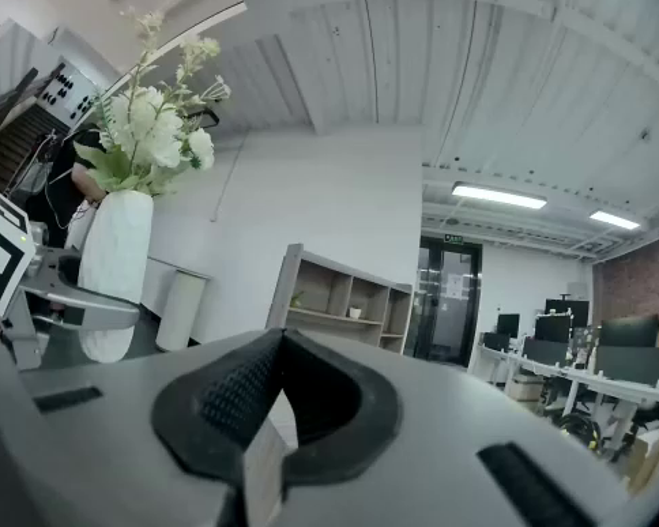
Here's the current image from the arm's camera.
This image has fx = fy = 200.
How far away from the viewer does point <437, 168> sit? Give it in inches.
roughly 89.9 inches
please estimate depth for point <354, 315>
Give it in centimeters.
roughly 108.7 centimeters
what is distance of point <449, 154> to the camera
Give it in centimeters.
roughly 199.8 centimeters
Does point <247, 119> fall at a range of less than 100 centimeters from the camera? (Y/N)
N
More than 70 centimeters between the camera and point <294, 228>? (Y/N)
Y
